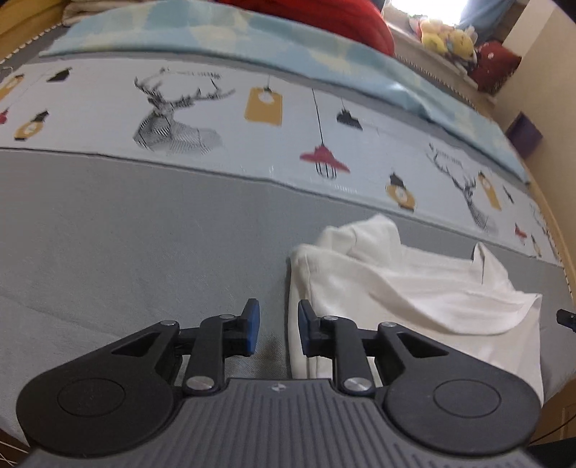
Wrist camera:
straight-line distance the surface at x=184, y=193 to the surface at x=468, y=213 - 52.2 centimetres
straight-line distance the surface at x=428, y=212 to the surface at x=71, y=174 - 52.6 centimetres
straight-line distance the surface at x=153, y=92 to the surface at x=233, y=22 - 39.0 centimetres
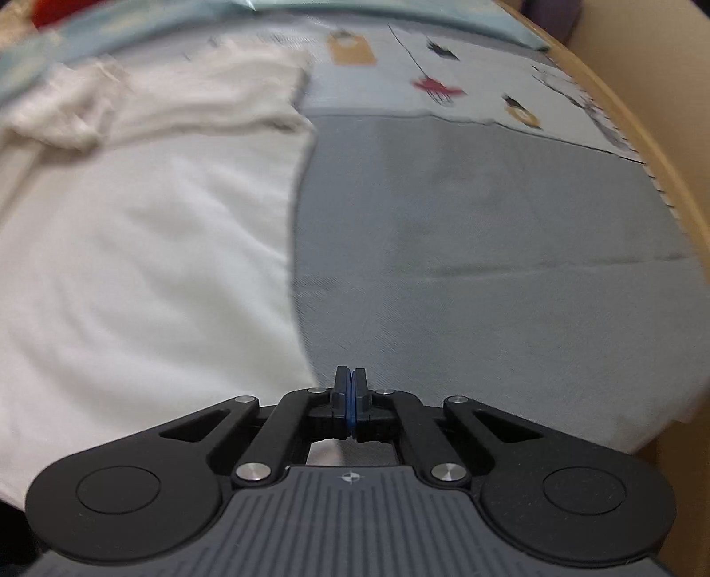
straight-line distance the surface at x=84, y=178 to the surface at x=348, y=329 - 30.5 centimetres
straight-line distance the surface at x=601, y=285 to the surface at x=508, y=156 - 17.2 centimetres
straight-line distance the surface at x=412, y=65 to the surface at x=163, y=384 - 48.4 centimetres
